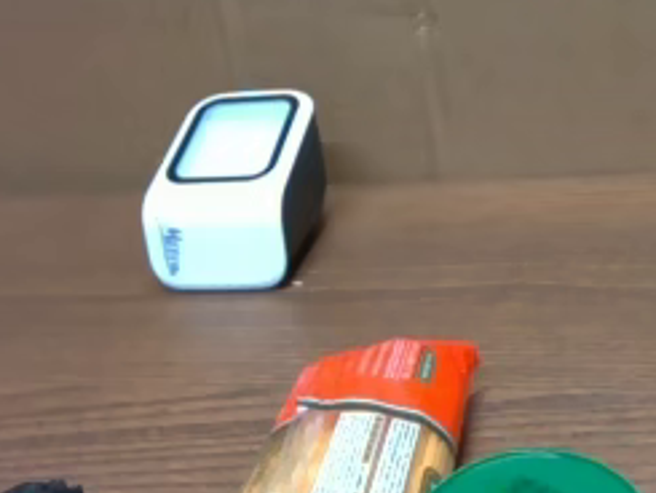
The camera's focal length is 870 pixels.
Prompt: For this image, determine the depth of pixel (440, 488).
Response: About 24.2 cm.

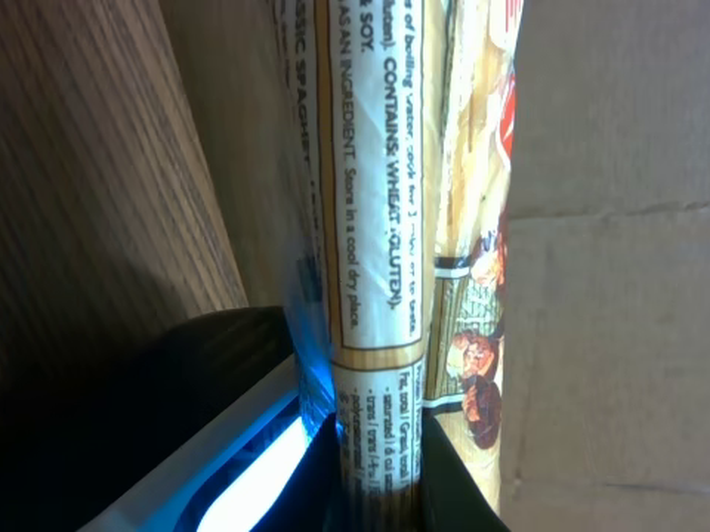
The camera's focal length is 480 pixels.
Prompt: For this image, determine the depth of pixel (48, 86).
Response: About 14.8 cm.

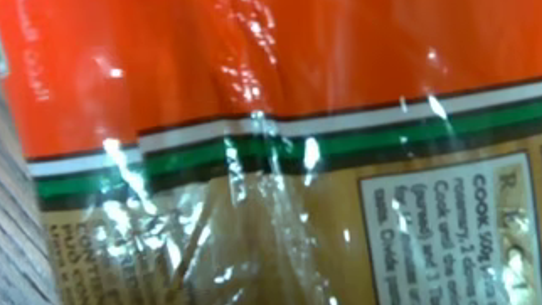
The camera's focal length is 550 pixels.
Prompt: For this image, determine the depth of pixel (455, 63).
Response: About 5.9 cm.

